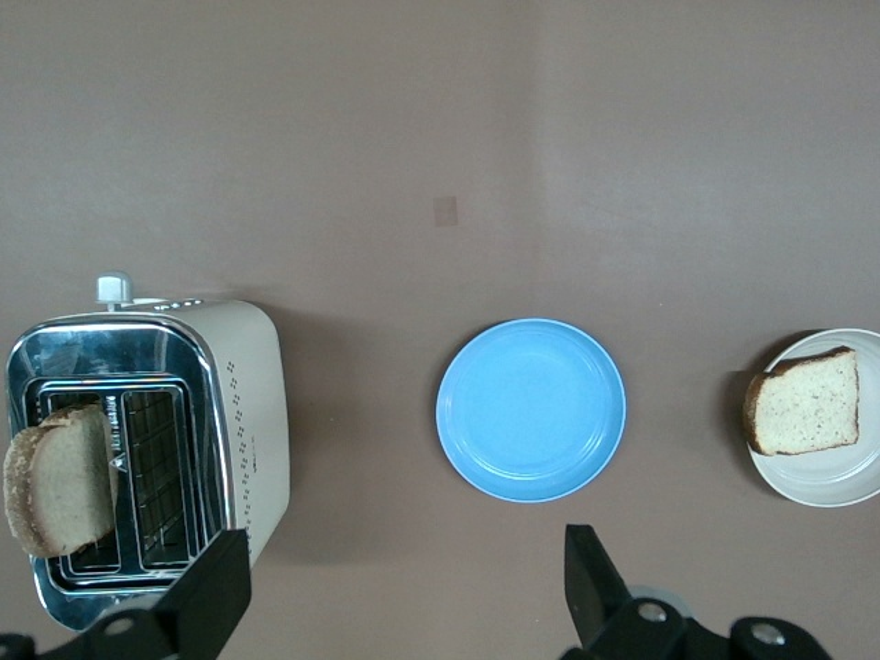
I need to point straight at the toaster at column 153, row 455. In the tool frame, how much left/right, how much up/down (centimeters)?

left: 21.8 cm / down: 5.4 cm

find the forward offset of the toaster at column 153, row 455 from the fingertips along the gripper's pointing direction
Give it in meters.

0.247 m

